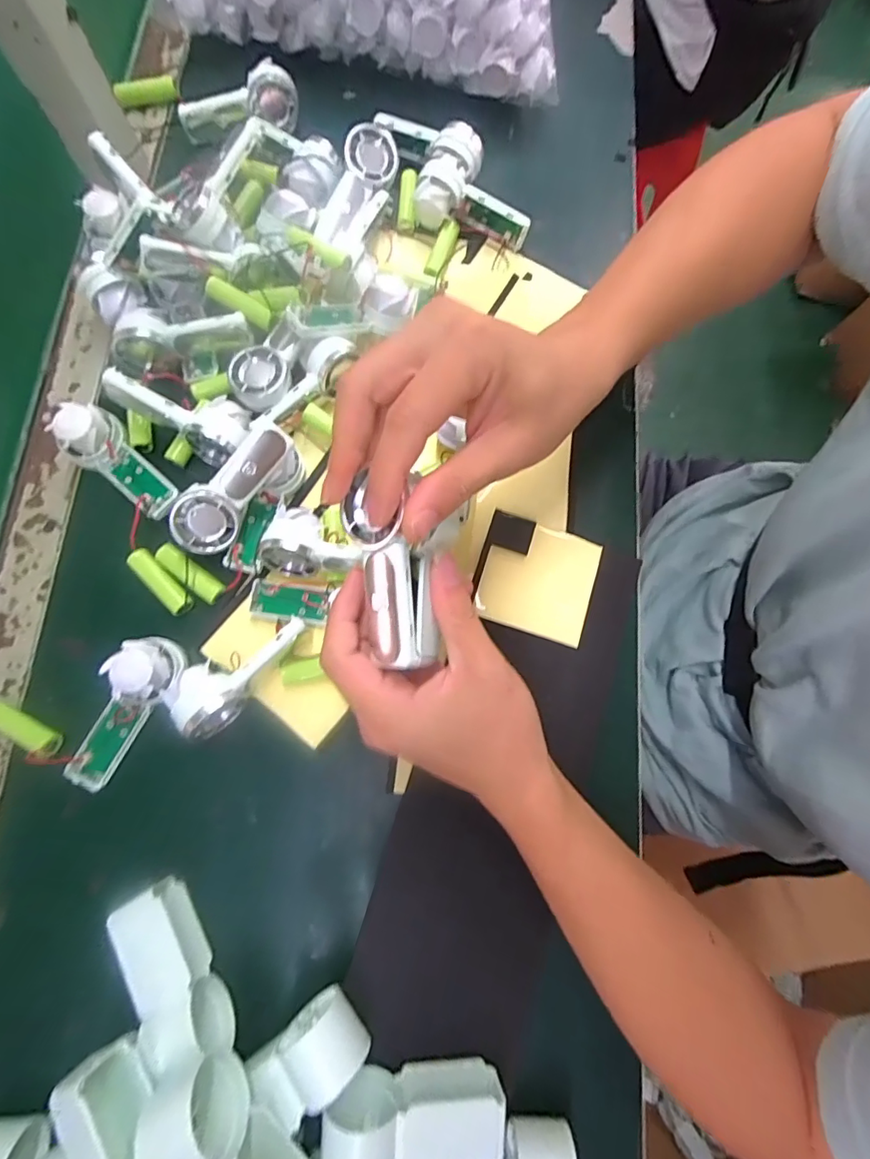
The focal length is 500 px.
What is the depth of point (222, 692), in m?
0.29
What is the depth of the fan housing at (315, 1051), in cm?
26.8
